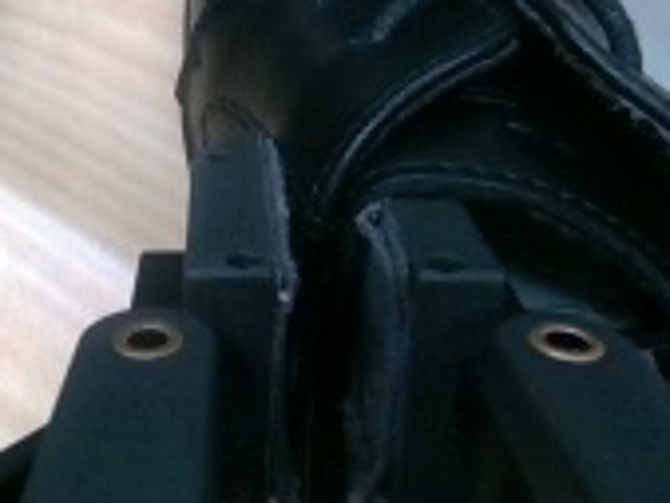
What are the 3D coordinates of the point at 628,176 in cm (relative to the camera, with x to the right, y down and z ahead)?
(4.1, -1.1, 12.7)

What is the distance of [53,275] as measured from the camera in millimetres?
200

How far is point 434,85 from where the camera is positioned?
0.121 metres

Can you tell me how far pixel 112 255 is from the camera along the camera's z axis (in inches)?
8.06

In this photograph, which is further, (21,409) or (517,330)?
(21,409)

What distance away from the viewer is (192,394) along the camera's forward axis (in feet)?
0.219

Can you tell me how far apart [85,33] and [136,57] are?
17 millimetres

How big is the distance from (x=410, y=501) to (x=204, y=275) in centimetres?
2.9

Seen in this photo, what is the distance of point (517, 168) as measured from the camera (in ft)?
0.397

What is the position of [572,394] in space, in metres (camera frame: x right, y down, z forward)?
(0.018, 0.011, 0.069)

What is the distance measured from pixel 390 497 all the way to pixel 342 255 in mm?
26

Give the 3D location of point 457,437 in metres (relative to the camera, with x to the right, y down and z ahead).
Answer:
(0.011, 0.017, 0.084)

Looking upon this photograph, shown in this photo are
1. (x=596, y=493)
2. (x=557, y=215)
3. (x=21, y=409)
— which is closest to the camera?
(x=596, y=493)

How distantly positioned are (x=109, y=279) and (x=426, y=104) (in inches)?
4.20

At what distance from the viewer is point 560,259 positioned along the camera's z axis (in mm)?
119

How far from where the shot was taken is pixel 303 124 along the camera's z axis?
12.4 centimetres

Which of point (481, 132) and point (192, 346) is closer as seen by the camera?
point (192, 346)

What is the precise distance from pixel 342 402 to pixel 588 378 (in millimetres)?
31

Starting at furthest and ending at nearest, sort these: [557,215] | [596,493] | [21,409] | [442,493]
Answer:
[21,409]
[557,215]
[442,493]
[596,493]

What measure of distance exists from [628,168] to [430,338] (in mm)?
60

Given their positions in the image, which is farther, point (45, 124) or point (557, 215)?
point (45, 124)

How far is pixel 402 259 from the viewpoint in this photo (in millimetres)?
83

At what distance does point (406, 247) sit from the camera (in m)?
0.085
